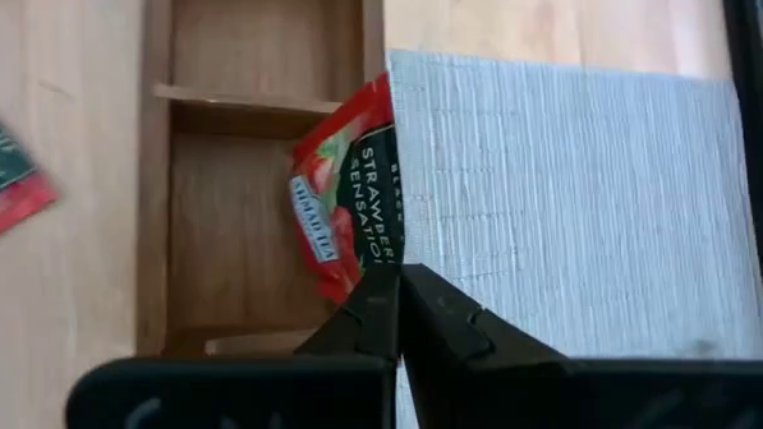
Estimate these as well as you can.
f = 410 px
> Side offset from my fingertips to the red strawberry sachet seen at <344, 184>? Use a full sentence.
The arm's lateral step to align the jaws with the red strawberry sachet seen at <344, 184> is 1.4 cm left.
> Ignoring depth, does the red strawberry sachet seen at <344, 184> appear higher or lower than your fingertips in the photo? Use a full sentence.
In the photo, the red strawberry sachet seen at <344, 184> appears higher than the fingertips.
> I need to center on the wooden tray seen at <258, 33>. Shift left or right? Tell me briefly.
The wooden tray is positioned to the gripper's left.
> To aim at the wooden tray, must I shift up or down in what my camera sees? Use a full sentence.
From the wrist cam's viewpoint, getting the tool on the wooden tray means going up.
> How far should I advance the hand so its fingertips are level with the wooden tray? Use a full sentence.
To be level with the wooden tray, the gripper must still advance 10.0 cm.
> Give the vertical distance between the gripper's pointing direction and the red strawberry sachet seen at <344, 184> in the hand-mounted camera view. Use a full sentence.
To bring the jaws onto the red strawberry sachet seen at <344, 184> vertically in the wrist view, the gripper should travel 1.2 cm up.
